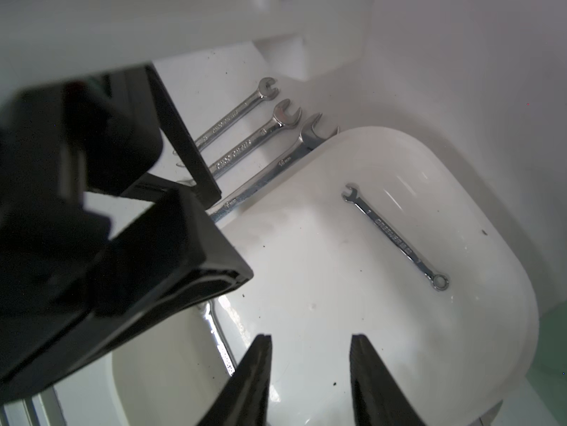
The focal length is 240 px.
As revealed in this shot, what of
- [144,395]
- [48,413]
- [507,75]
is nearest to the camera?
[144,395]

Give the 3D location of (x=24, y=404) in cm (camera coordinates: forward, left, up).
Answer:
(24.2, 23.8, -16.5)

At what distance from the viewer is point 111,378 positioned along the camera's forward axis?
0.160 m

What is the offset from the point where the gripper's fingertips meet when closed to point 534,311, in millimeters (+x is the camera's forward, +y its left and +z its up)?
(28, -133, -1)

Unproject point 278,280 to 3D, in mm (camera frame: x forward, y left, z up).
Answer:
(208, 3, -54)

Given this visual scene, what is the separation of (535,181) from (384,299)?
153mm

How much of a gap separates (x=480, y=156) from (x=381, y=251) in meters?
0.114

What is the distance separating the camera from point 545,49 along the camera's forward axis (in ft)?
0.622

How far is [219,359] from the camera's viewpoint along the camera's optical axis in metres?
0.209

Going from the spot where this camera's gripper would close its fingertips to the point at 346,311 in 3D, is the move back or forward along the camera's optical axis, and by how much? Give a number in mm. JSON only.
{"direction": "forward", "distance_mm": 98}

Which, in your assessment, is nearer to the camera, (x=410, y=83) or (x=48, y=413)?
(x=410, y=83)

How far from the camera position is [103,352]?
7.2 cm

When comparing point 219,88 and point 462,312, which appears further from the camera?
point 219,88

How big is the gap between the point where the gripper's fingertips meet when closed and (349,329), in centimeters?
11.3

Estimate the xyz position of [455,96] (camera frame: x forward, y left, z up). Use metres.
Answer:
(0.200, -0.154, 0.097)

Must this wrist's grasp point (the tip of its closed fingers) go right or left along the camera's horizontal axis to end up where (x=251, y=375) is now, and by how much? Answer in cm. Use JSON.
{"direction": "left", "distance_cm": 1.8}

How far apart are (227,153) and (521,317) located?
0.244 meters

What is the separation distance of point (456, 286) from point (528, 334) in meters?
0.060

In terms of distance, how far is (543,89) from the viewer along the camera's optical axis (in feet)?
0.610

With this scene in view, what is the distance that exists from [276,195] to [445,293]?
159mm

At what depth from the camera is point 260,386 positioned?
0.268 ft

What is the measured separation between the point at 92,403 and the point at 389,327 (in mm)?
272

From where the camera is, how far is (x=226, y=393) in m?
0.067

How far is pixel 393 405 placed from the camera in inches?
2.34

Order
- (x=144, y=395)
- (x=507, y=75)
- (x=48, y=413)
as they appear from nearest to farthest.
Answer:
(x=144, y=395), (x=507, y=75), (x=48, y=413)

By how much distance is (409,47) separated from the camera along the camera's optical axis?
214 millimetres

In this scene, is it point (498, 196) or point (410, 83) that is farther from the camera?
point (410, 83)
